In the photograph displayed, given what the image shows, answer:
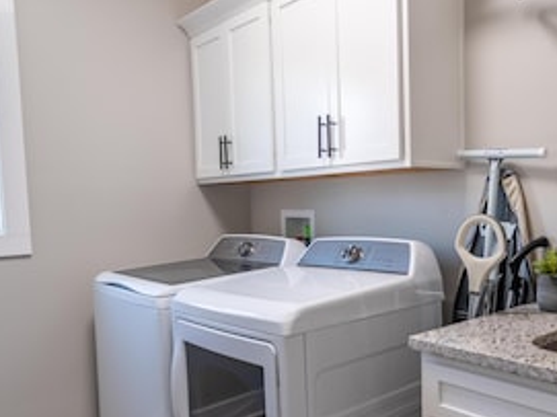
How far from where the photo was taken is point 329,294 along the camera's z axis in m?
1.58

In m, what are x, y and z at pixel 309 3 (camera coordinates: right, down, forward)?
(0.15, -0.82, 2.15)

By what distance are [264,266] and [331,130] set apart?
737mm

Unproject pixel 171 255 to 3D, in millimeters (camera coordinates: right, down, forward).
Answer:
(-535, 266, 2973)

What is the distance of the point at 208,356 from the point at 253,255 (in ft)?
2.77

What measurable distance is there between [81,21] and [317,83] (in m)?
1.28

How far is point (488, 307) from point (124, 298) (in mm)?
1419

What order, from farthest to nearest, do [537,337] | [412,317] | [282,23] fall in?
1. [282,23]
2. [412,317]
3. [537,337]

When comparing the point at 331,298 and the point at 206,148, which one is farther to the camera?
the point at 206,148

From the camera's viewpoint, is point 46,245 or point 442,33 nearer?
point 442,33

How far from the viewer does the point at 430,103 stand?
5.91 ft

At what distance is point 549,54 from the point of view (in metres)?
1.62

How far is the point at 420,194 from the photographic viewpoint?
211cm

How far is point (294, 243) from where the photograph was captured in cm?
240

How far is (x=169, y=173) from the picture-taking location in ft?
9.76

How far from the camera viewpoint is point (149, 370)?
2.04 meters

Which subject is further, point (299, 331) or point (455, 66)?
point (455, 66)

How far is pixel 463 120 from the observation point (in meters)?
1.90

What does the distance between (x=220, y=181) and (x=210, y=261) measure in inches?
17.5

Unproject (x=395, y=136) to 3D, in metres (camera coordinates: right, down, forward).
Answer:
(0.42, -0.25, 1.77)

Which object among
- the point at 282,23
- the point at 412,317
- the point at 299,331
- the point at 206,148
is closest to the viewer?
the point at 299,331

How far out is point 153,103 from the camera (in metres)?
2.93

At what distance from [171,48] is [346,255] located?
1.61 meters
